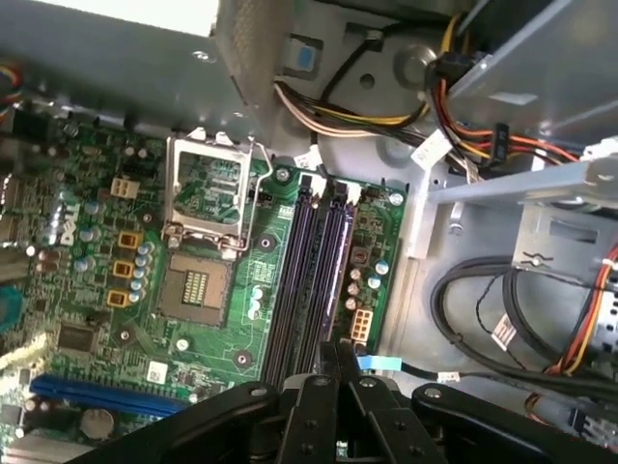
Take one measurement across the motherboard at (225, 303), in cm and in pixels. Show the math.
Physical size ~ 22.9 cm
Opposite edges: (18, 279), (380, 321)
Size in pixels = sqrt((380 - 18)**2 + (321 - 279)**2) = 364 px
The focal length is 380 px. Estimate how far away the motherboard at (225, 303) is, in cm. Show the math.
Distance from the camera = focal length * physical size / size in pixels = 380 * 22.9 / 364 = 23.9 cm
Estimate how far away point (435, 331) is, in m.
0.259
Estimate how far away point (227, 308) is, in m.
0.240
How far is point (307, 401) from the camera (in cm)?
10.2
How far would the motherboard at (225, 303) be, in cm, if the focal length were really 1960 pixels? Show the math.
Distance from the camera = focal length * physical size / size in pixels = 1960 * 22.9 / 364 = 123.3 cm
